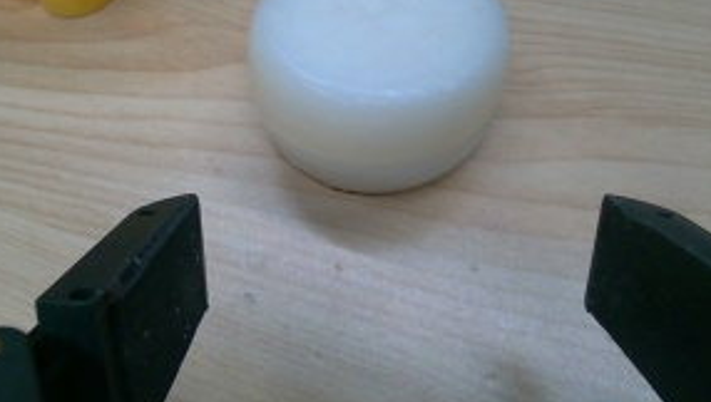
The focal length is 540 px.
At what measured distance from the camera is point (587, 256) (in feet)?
0.443

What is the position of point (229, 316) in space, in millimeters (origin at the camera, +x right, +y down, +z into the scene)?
(-30, 28, 129)

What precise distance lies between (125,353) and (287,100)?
0.075 meters

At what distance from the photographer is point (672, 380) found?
75 mm

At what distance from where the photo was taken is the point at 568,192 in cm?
14.6

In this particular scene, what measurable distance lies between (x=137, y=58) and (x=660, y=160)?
164 millimetres

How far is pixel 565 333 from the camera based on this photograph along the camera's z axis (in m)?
0.125

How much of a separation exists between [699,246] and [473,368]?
60mm

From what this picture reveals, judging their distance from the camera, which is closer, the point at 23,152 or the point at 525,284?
the point at 525,284

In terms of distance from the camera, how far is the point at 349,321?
12.8 centimetres

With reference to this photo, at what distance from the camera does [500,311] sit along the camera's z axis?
12.8 cm

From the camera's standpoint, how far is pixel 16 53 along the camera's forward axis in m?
0.183

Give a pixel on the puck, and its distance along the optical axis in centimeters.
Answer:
(381, 60), 12.3 centimeters

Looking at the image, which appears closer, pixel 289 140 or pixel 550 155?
pixel 289 140

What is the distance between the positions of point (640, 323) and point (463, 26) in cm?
7.8

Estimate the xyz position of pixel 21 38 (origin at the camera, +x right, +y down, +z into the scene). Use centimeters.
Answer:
(-11.7, -5.7, 18.7)

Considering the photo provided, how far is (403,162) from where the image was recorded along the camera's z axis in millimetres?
130
